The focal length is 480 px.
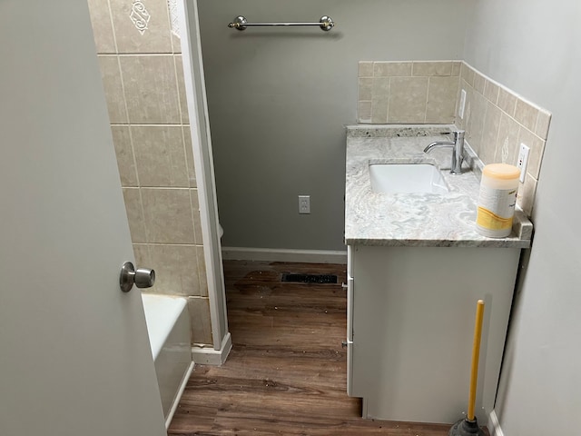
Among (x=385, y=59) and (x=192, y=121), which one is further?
(x=385, y=59)

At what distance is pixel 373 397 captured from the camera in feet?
5.90

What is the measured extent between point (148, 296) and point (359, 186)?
1.03m

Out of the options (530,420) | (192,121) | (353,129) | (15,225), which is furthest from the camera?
(353,129)

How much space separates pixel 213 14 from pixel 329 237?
1.41 meters

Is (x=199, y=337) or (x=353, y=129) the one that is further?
(x=353, y=129)

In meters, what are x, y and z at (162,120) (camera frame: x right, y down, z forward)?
(-0.47, -0.36, 1.77)

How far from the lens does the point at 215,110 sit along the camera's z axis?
8.79ft

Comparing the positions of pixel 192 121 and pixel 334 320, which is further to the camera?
pixel 334 320

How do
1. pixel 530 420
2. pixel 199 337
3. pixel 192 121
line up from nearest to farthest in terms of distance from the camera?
pixel 530 420 → pixel 192 121 → pixel 199 337

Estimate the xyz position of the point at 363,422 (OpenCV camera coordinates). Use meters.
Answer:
(0.28, 0.79, 1.85)

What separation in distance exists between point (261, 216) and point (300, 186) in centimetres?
32

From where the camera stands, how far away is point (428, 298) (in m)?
1.58

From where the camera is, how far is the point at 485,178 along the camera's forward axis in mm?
1411

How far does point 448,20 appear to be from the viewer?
7.63 feet

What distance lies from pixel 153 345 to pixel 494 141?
1.49 metres

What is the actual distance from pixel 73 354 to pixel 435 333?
3.90 ft

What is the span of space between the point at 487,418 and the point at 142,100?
5.65 feet

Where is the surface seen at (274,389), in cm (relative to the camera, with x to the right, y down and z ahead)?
(-7, 73, 204)

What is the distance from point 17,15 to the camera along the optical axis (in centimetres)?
70

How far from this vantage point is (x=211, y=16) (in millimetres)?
2486

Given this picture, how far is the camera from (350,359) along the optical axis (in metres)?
1.73

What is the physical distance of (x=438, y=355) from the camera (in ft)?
5.50
